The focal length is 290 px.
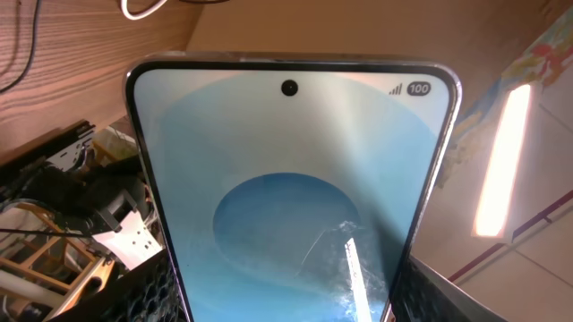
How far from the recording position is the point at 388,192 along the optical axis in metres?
0.08

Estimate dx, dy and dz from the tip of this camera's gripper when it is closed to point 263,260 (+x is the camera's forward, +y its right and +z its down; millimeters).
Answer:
(-6, -6, -3)

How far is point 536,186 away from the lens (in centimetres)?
220.4

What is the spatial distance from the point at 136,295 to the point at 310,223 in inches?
1.85

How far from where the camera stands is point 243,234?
3.33 inches

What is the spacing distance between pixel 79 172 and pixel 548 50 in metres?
2.98

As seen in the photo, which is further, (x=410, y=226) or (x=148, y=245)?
(x=148, y=245)

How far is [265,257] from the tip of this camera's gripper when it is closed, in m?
0.01

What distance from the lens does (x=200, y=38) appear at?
2.705 feet

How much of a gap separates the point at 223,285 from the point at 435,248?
2976 millimetres

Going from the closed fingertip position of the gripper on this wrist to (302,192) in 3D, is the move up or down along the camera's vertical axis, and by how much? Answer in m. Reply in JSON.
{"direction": "up", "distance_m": 0.025}

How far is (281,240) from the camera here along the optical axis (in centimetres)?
8.6

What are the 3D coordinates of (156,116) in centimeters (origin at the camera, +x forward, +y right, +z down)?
(6.8, -3.1, -1.1)

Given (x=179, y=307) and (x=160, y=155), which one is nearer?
(x=160, y=155)

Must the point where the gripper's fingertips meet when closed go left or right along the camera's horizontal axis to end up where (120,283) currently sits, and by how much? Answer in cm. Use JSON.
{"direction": "left", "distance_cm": 3.8}

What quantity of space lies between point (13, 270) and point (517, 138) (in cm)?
302.8

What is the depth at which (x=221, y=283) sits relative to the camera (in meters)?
0.09

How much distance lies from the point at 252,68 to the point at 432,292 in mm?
67

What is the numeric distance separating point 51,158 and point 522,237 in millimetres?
2934

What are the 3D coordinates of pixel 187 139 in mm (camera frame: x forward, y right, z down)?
(71, -24, -5)

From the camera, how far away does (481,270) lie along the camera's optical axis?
238.7cm

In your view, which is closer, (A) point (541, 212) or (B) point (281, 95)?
(B) point (281, 95)

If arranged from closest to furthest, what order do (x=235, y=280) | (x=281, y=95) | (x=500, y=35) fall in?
(x=281, y=95), (x=235, y=280), (x=500, y=35)

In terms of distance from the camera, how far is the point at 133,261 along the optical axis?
49.0 cm

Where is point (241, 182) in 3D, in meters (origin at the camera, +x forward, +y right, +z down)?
(0.076, -0.012, 0.005)

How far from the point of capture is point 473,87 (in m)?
0.83

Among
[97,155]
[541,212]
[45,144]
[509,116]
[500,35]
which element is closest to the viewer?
[45,144]
